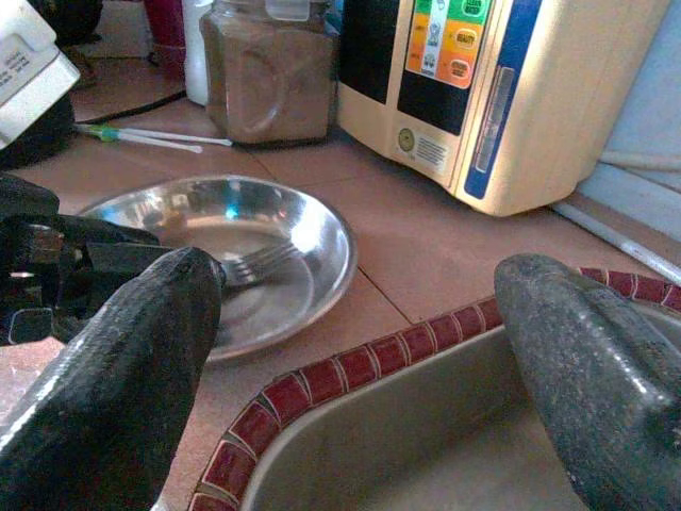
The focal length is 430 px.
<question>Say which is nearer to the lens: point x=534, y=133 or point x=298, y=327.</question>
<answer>point x=298, y=327</answer>
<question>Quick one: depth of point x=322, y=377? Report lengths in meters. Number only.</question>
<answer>0.204</answer>
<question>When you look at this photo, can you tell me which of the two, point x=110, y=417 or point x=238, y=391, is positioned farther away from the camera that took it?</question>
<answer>point x=238, y=391</answer>
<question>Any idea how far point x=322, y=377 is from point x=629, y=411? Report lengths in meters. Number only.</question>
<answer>0.158</answer>
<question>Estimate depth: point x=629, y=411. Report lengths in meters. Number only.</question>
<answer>0.058</answer>
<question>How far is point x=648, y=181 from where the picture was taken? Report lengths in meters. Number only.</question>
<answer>0.354</answer>
